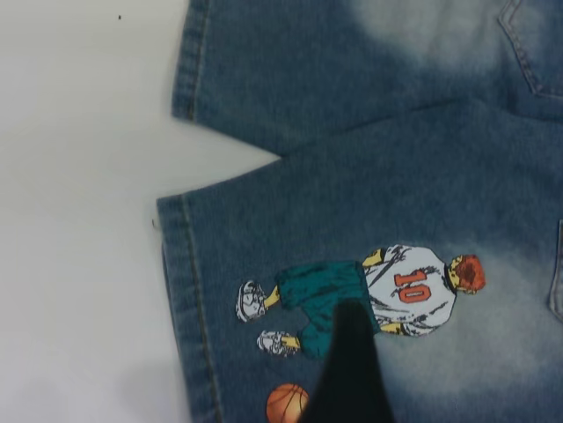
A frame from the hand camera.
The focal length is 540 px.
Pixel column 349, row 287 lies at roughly 0.27 metres from the camera.
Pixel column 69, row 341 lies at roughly 0.26 metres from the camera.
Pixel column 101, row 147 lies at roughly 0.28 metres from the camera.
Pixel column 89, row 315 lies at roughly 0.26 metres from the camera.
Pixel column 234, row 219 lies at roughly 0.27 metres from the camera.
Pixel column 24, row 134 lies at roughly 0.28 metres from the camera.
